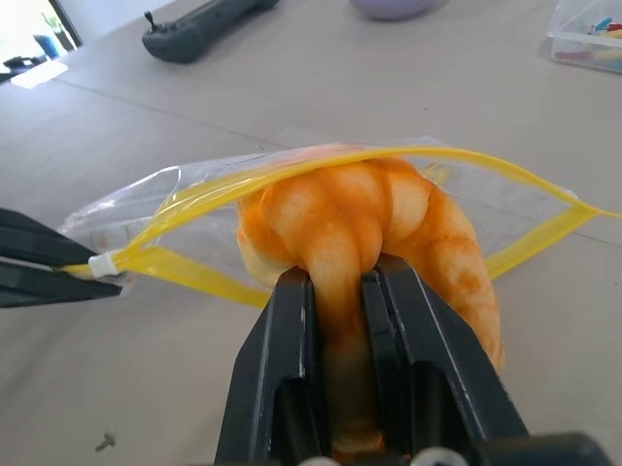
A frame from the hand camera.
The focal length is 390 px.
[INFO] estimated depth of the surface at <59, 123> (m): 0.372
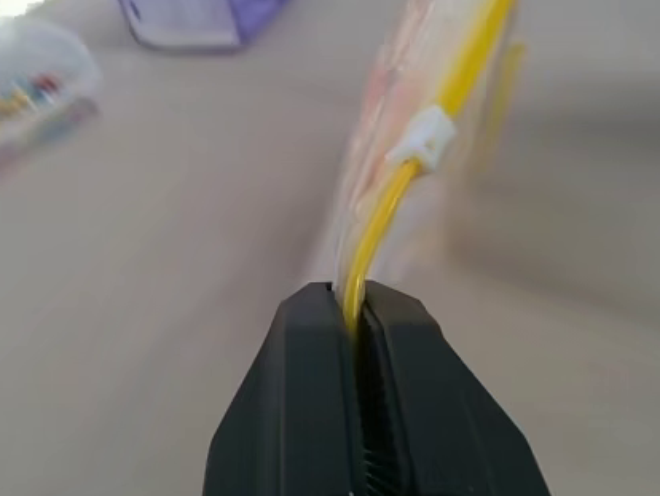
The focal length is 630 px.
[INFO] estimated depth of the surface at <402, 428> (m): 0.065
